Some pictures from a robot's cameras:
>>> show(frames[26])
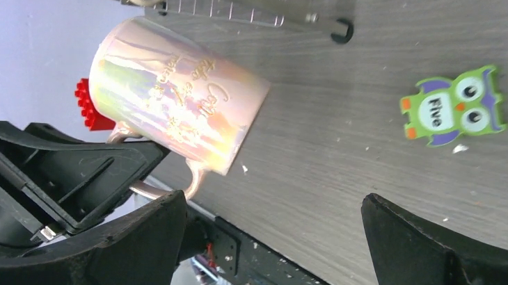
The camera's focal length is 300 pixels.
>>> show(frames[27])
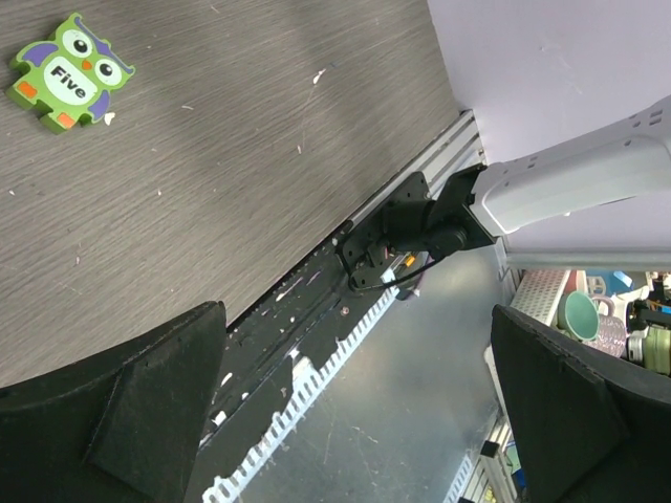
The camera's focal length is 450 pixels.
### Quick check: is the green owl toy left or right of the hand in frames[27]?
left

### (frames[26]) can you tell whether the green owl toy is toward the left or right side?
right

